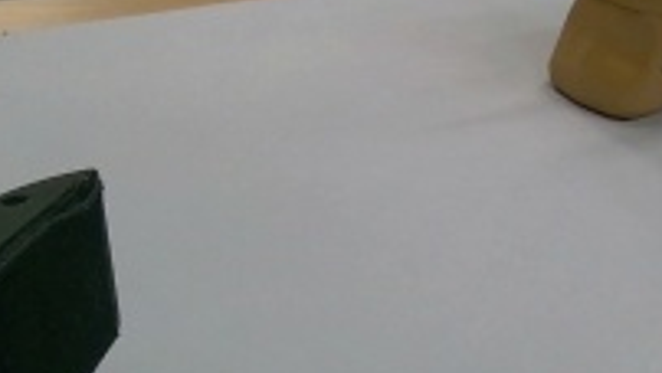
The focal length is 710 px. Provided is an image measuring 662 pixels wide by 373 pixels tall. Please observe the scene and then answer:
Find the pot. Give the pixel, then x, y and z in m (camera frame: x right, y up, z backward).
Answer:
(634,37), at (0.155, 0.076, -0.351)

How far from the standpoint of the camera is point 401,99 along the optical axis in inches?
14.56

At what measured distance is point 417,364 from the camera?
8.74 inches

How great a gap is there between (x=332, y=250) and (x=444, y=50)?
8.14 inches

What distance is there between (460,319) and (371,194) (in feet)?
0.247

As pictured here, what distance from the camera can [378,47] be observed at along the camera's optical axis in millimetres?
422

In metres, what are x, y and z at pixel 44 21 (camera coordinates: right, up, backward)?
(-0.177, 0.103, -0.455)

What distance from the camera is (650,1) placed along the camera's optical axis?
1.116ft

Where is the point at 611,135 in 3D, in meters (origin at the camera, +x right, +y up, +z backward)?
(0.146, 0.027, -0.360)

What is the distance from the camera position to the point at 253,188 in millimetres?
294

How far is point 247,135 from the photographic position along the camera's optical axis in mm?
327

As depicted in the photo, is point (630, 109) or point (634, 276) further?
point (630, 109)

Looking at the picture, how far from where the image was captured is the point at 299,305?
0.239m

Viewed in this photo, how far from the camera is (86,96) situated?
1.125 feet

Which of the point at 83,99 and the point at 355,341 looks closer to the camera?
the point at 355,341

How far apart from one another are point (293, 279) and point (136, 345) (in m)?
0.057

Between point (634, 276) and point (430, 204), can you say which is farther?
point (430, 204)

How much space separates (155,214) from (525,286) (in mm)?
141
